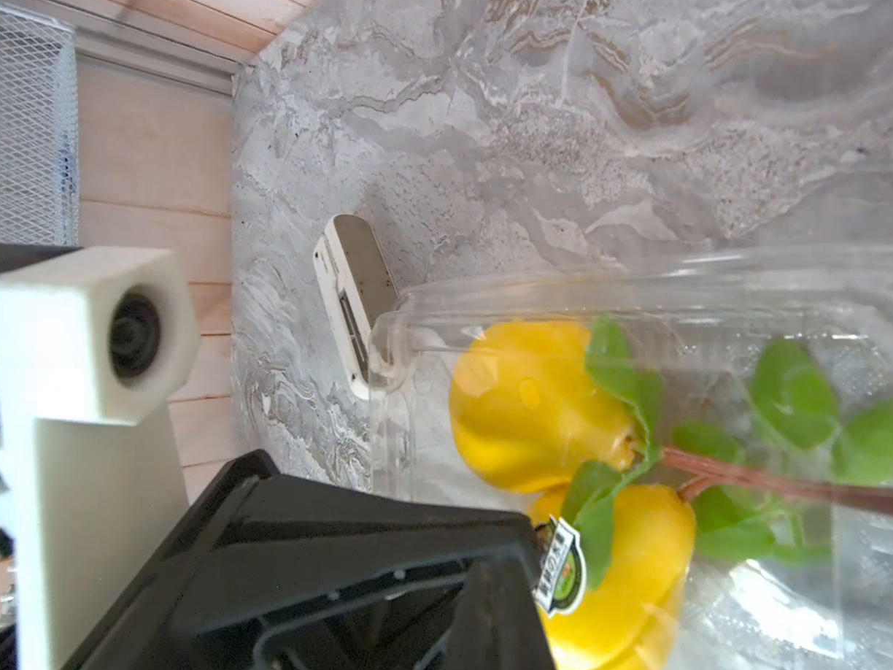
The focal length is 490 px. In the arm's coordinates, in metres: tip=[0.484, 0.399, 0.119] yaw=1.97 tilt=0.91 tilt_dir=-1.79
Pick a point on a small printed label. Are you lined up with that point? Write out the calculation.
Small printed label: pixel (559, 564)
Where the gripper would land, going straight down: (602, 536)
Offset right in the image ≈ -0.006 m
Offset up in the image ≈ -0.005 m
Image right, in the arm's axes = (cos(yaw), sin(yaw)) = (cos(1.97), sin(1.97)) = (-0.389, 0.921)
Image up, in the arm's axes = (-sin(yaw), cos(yaw)) = (-0.921, -0.389)
Move = offset right × image right + offset up × image up = -0.006 × (-0.389, 0.921) + (-0.005) × (-0.921, -0.389) = (0.007, -0.004) m
Goal = tip + move = (0.484, 0.399) + (0.007, -0.004) = (0.491, 0.395) m
Length of the move = √(0.007² + (-0.004)²) = 0.008 m
Lined up (within 0.02 m)? 0.008 < 0.02, so yes
